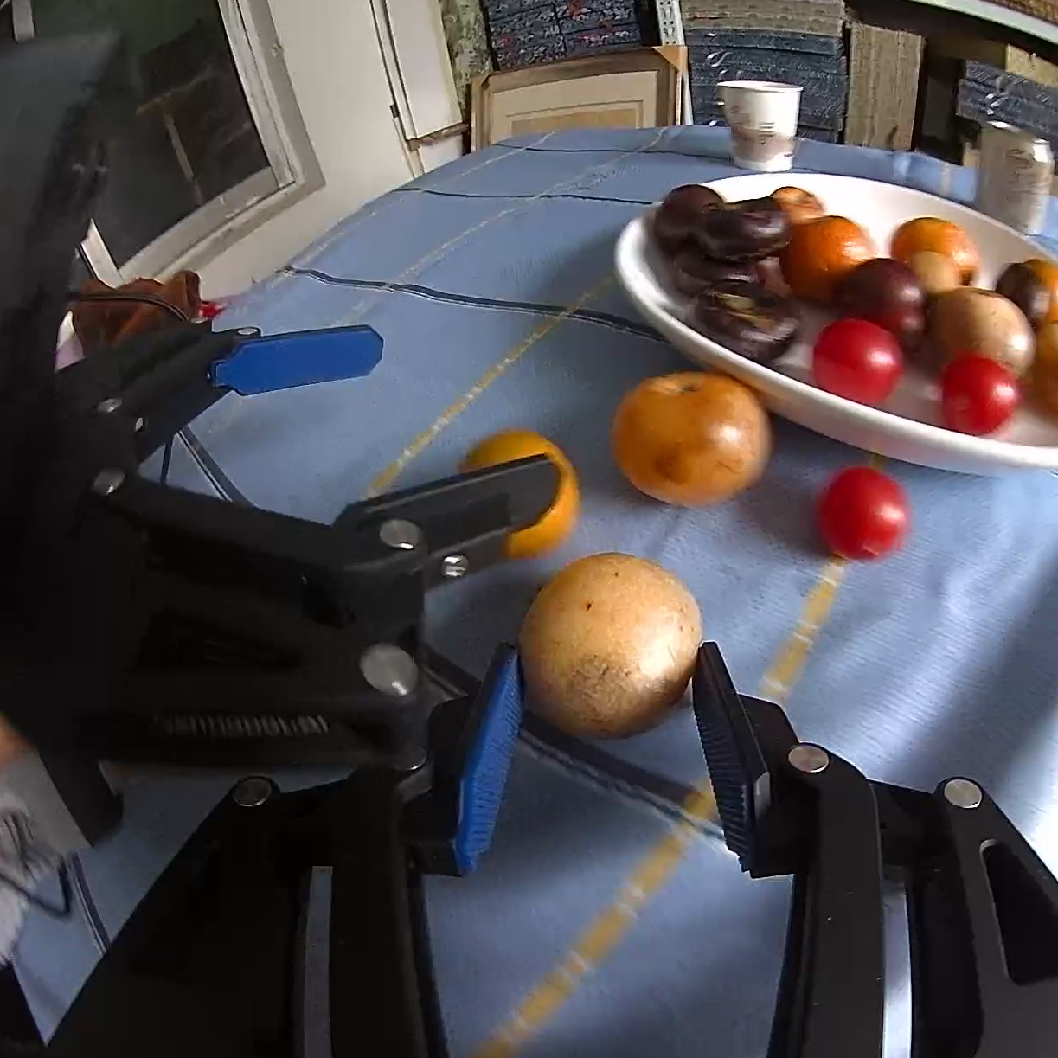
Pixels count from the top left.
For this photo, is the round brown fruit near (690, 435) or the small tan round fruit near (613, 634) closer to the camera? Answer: small tan round fruit
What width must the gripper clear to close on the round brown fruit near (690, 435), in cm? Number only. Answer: 4.5
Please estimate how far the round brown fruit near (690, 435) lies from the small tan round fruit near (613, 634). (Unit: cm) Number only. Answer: 5.9
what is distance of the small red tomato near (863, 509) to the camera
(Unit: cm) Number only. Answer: 13.3
